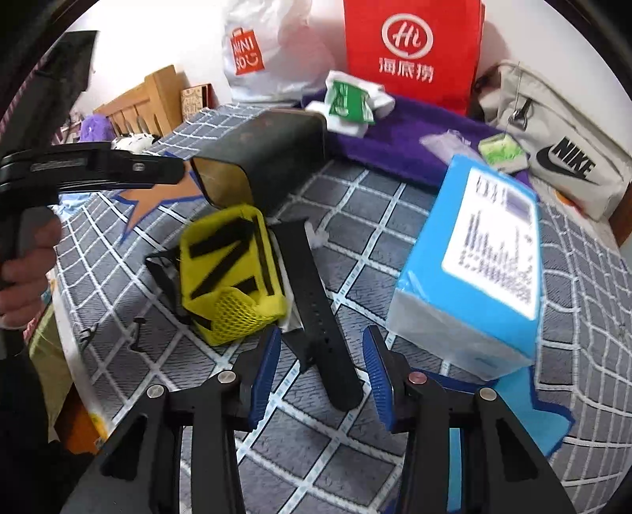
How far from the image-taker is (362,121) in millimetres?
243

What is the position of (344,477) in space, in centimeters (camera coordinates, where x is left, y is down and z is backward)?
(-1.3, 11.9, -10.1)

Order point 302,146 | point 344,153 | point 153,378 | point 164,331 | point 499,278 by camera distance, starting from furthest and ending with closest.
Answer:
point 344,153 > point 302,146 > point 164,331 > point 153,378 > point 499,278

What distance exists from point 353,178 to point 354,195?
0.090 feet

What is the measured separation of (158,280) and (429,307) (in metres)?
0.173

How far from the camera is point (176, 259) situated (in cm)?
17.8

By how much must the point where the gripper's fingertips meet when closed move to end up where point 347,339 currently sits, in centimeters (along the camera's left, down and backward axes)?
(-1.5, 0.7, -1.9)

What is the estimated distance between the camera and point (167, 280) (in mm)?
148

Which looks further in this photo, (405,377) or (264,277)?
(264,277)

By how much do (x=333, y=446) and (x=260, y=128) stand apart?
25.5cm

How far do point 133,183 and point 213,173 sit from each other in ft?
0.280

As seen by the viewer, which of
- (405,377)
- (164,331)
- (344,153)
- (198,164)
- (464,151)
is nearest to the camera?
(405,377)

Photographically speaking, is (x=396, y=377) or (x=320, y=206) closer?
(x=396, y=377)

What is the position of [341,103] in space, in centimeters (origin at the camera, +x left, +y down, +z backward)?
(-2.6, -20.8, -25.5)

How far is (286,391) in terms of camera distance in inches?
5.17

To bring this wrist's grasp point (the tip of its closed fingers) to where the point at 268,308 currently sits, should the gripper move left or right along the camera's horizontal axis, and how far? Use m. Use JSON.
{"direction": "left", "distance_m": 0.033}

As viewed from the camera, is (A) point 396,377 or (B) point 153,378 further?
(B) point 153,378

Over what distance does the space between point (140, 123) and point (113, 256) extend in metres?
1.230

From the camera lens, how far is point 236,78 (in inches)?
14.36

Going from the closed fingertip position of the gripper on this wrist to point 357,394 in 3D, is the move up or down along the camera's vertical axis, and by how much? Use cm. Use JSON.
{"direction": "down", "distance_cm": 3.6}

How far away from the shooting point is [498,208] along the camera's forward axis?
0.131m

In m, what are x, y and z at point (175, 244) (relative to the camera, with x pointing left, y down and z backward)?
(0.137, -0.023, -0.199)

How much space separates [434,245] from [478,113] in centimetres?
39.0

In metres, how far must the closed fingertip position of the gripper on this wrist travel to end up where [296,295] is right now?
0.039

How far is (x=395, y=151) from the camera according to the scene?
21.2 centimetres

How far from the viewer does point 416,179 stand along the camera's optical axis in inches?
8.62

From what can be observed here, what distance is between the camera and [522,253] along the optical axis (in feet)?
0.364
